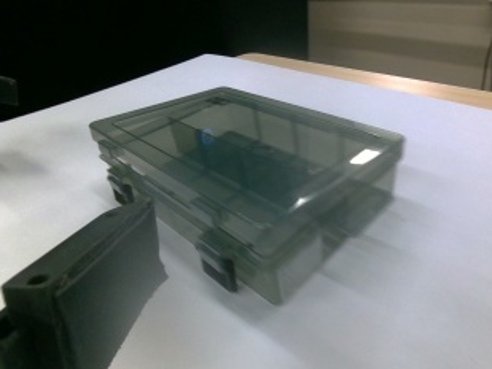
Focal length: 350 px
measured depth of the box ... 25.2 cm
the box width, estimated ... 20.7 cm
